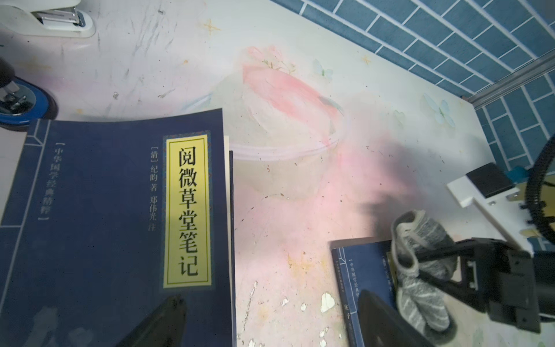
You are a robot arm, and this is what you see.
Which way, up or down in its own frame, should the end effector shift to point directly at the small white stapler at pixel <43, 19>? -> up
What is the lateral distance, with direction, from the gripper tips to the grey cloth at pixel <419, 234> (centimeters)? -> 19.0 to the right
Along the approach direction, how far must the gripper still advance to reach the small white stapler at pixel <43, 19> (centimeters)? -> 16.3
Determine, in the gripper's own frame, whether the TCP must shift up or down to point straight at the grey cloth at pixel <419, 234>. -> down
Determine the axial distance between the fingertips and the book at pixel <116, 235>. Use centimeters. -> 3.5
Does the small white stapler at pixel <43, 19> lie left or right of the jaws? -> left
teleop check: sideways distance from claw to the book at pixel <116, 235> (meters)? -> 0.099 to the left
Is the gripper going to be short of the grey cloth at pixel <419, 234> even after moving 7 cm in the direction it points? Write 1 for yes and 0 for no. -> 1
